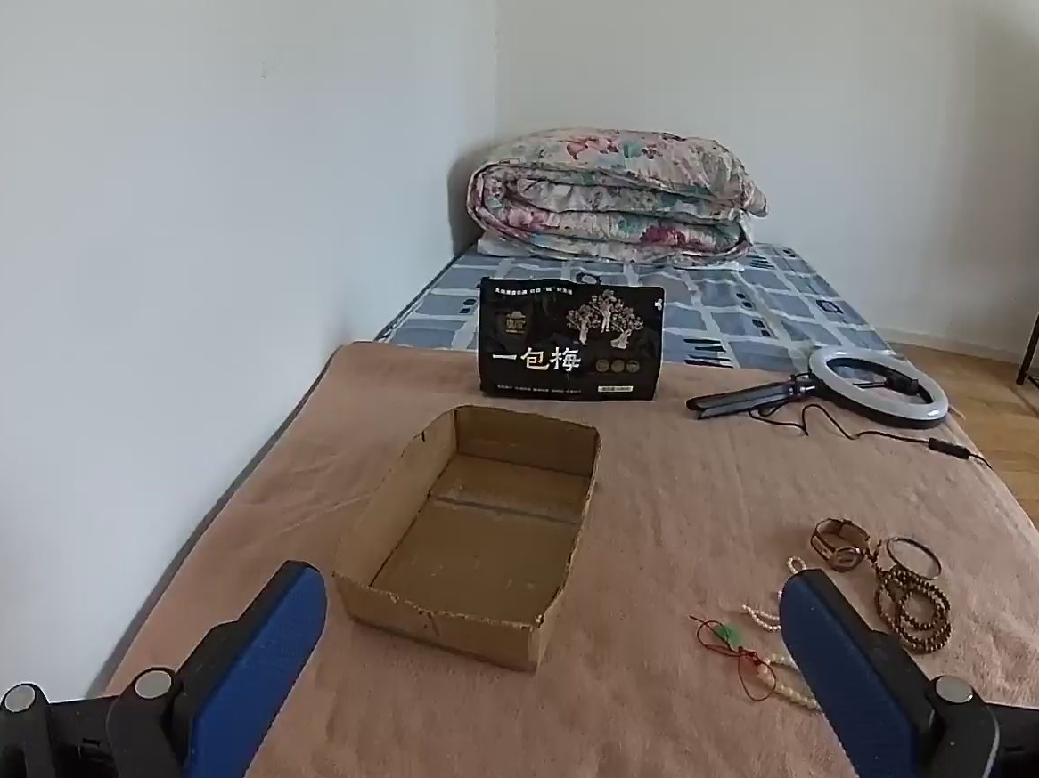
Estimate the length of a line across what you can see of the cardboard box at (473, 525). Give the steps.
True span ≈ 18.2 cm
Opposite edges: (372, 497), (572, 553)
Span in the image = √((572 − 372)² + (553 − 497)²) = 208 px
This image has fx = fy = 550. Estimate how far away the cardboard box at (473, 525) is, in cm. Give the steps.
Distance = focal length × true span ÷ span in the image = 550 × 18.2 ÷ 208 = 48.1 cm
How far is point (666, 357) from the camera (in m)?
0.871
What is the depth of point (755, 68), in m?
1.411
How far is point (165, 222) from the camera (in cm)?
39.3
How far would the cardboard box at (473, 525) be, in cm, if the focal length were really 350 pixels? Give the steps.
Distance = focal length × true span ÷ span in the image = 350 × 18.2 ÷ 208 = 30.6 cm
